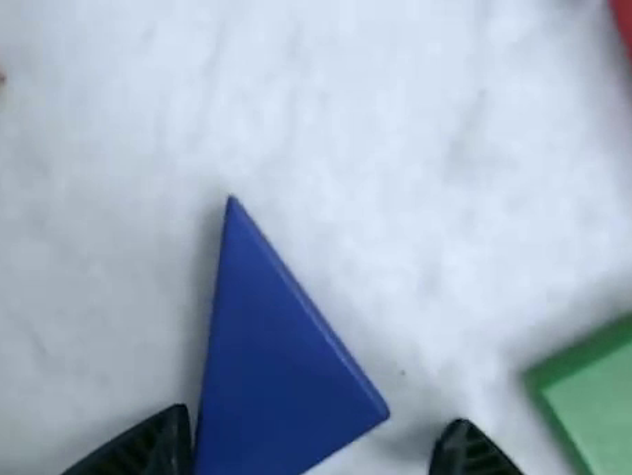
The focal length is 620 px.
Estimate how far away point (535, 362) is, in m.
0.12
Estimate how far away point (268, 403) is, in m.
0.12
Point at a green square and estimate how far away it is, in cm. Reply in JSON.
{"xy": [596, 392], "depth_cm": 11.1}
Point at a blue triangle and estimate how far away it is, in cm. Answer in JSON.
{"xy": [289, 399], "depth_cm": 12.1}
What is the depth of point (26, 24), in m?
0.12
